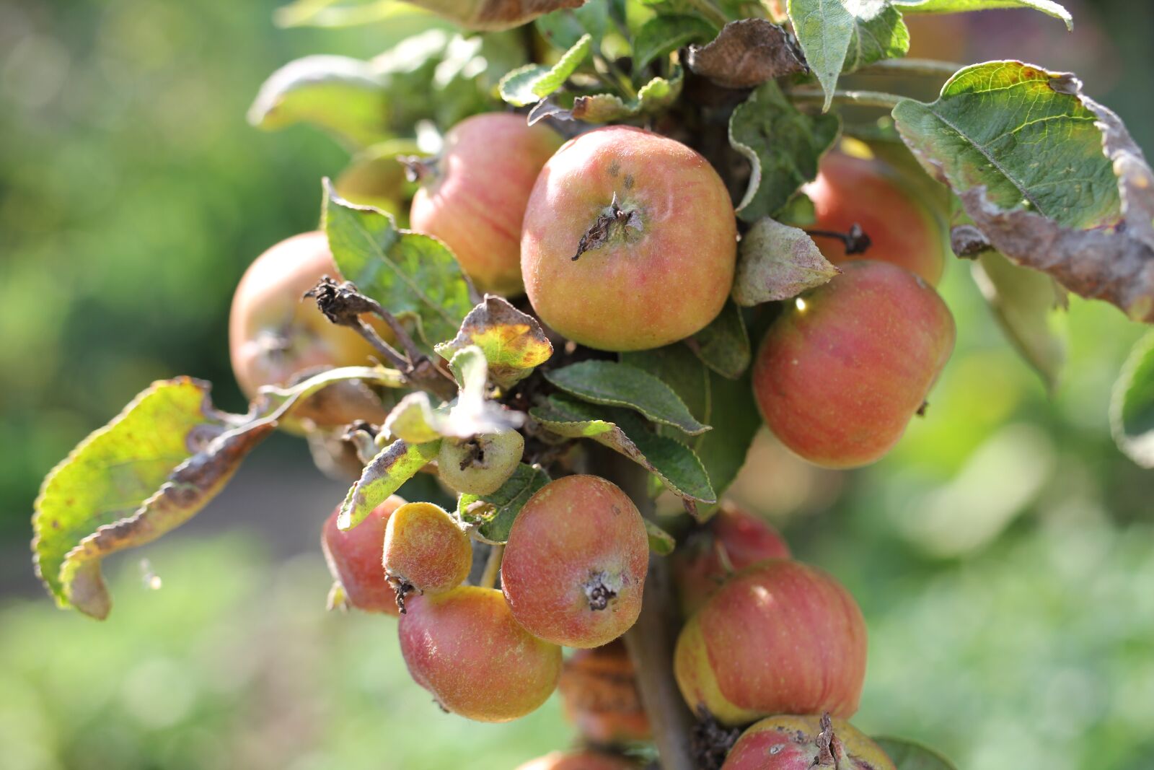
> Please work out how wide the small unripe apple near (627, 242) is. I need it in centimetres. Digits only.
5.7
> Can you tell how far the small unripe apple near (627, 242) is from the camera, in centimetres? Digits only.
38.5
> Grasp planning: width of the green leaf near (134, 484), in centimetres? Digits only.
3.7
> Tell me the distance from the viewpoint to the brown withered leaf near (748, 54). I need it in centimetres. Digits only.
39.6
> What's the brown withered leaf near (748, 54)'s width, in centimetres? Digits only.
1.8
